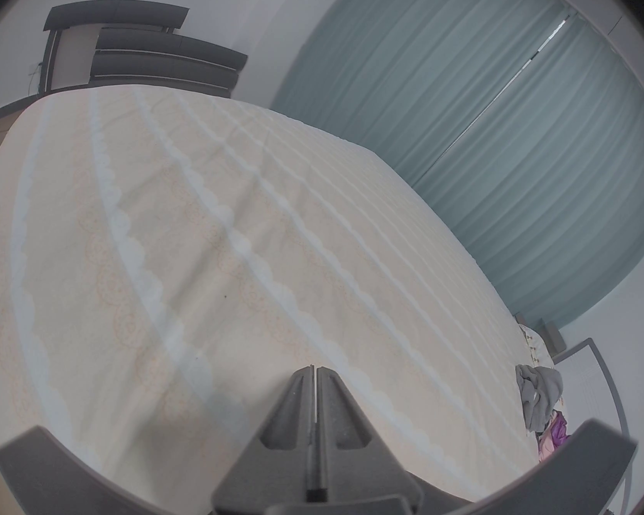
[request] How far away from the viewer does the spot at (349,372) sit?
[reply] 13.3 centimetres.
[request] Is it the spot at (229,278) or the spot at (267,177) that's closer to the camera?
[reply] The spot at (229,278).
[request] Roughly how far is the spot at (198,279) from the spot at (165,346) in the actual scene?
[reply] 4.6 centimetres.
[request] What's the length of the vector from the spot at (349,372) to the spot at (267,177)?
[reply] 22.8 centimetres.
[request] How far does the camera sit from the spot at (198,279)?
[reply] 11.4 centimetres.
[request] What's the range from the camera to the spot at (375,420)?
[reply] 11.6 centimetres.
